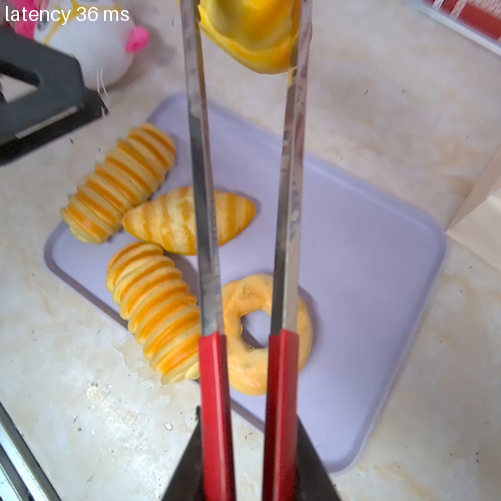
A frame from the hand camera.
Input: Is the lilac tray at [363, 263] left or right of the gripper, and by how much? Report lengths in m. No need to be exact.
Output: 0.13 m right
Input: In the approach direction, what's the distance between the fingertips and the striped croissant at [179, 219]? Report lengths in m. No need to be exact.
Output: 0.23 m
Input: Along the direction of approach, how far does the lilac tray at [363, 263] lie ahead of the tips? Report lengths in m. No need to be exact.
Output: 0.23 m
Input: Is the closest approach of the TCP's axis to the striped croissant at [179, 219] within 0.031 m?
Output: No
